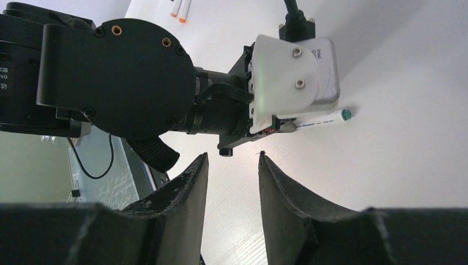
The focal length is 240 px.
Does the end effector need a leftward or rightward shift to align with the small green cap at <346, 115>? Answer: I'm going with right.
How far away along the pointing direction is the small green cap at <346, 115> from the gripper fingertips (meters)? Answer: Around 0.096 meters to go.
